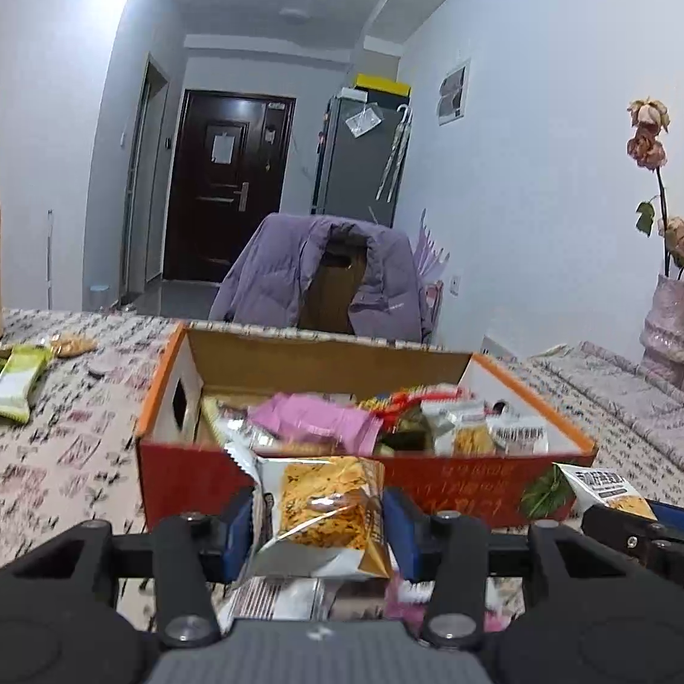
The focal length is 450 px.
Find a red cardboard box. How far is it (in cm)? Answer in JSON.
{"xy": [183, 472], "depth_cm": 24.2}
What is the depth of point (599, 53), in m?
0.900
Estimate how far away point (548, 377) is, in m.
0.721
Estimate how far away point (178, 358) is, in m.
0.375
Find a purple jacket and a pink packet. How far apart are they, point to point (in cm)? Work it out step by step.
Purple jacket: pixel (271, 276), depth ~ 121.7 cm
Pink packet: pixel (297, 417), depth ~ 34.4 cm
Difference across the image ~ 34.8 cm
Depth difference = 121.7 - 34.4 = 87.3 cm
Distance = sqrt(difference across the image**2 + depth difference**2) = sqrt(34.8**2 + 87.3**2) = 94.0 cm
